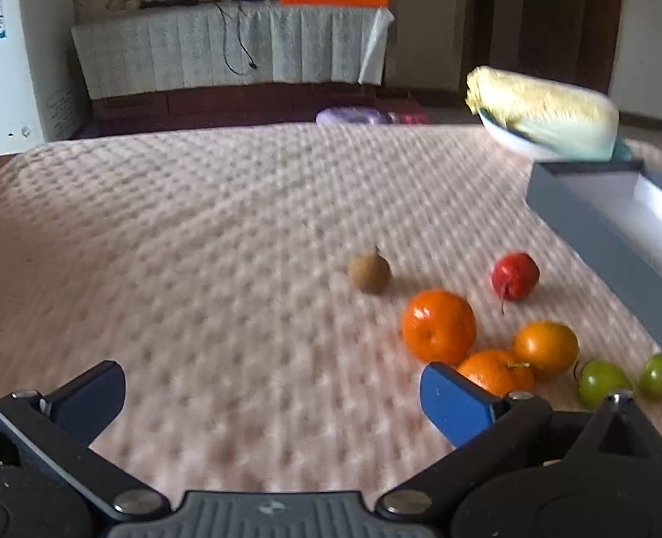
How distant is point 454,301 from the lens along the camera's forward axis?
0.759 ft

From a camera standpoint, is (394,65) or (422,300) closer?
(422,300)

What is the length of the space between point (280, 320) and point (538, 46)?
11.619 ft

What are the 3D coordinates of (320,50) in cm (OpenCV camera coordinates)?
(-2.1, -83.1, 159.9)

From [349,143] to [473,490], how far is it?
447 mm

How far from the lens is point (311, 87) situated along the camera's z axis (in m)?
1.69

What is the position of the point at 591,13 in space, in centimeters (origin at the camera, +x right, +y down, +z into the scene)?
(162.1, -148.8, 208.6)

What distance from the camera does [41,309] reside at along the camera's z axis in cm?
25.3

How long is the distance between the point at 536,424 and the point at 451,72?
7.588ft

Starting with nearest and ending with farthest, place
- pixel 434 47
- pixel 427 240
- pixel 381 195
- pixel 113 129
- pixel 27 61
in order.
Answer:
1. pixel 427 240
2. pixel 381 195
3. pixel 27 61
4. pixel 113 129
5. pixel 434 47

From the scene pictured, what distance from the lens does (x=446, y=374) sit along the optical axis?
0.13m

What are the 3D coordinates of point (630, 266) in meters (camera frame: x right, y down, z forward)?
(0.216, 0.000, 0.275)

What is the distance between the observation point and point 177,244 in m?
0.32

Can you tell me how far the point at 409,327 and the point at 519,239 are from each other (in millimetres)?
170

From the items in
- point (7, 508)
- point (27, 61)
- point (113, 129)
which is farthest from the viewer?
point (113, 129)

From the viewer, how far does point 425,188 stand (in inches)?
16.15

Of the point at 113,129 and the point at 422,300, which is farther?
the point at 113,129

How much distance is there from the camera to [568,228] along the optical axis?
342 mm

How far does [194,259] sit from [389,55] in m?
1.99

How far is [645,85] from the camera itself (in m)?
2.20

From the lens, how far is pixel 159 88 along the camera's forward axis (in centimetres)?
161.8

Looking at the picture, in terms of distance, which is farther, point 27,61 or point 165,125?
point 165,125

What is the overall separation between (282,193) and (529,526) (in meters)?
0.36
